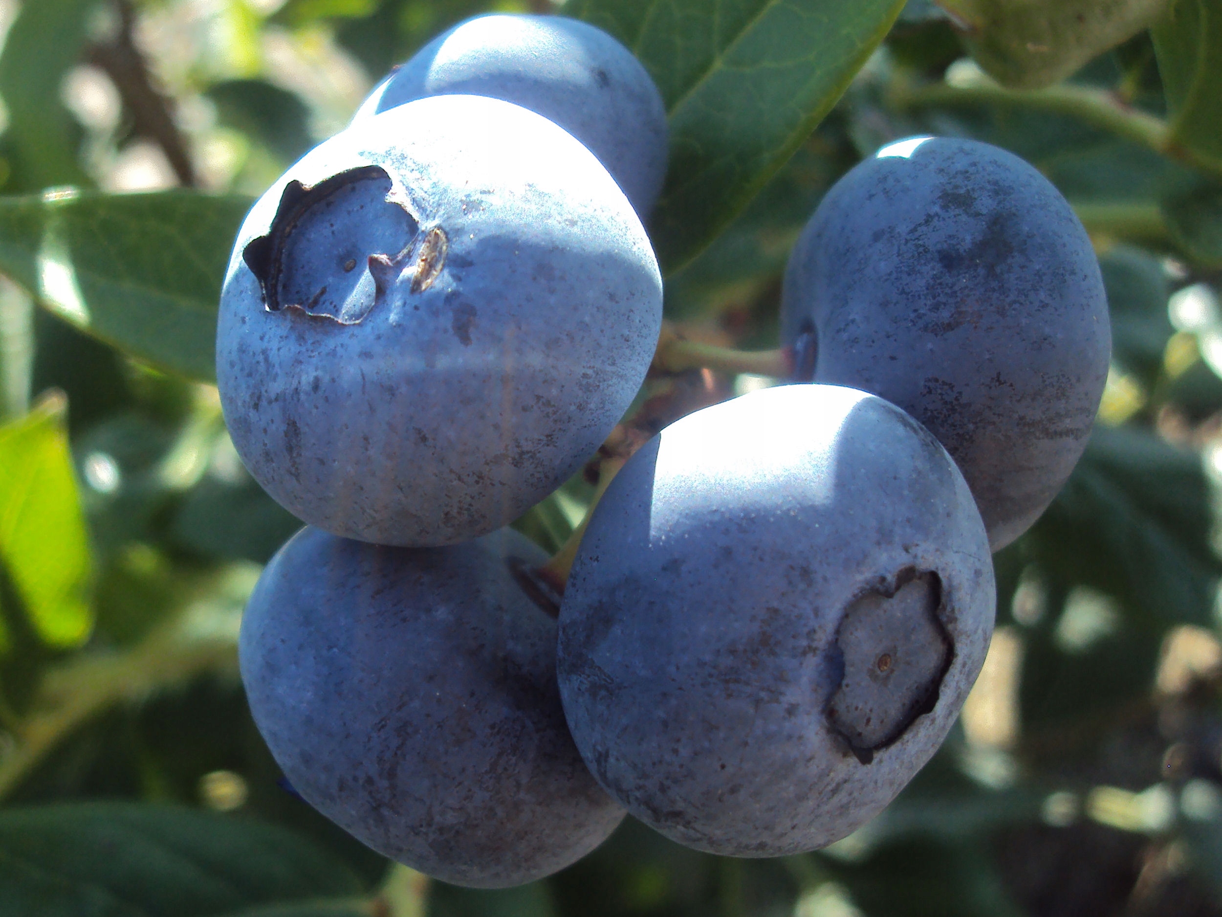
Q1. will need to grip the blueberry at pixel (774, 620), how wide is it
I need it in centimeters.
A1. 1.7 cm

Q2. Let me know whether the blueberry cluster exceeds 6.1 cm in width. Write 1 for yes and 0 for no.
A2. 0

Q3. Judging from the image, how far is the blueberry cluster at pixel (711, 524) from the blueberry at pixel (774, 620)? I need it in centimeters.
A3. 0.4 cm

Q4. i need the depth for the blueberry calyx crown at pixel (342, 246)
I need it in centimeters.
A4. 5.9 cm

